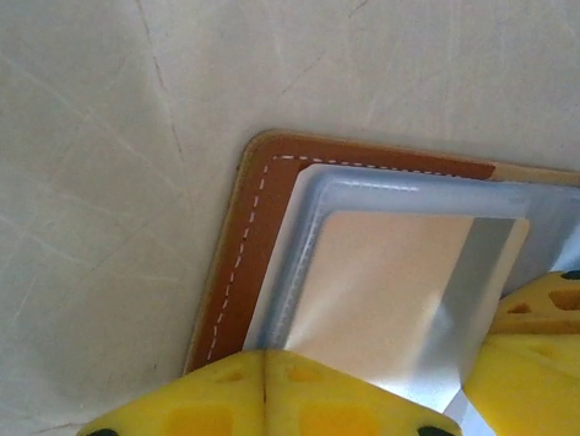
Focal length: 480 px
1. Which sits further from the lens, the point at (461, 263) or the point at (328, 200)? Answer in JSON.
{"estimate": "point at (461, 263)"}
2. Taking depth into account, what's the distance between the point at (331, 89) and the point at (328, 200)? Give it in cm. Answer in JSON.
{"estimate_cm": 1.9}
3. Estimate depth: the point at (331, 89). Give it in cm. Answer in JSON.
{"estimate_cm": 7.7}
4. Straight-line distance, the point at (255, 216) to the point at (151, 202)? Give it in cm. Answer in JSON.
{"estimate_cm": 1.7}
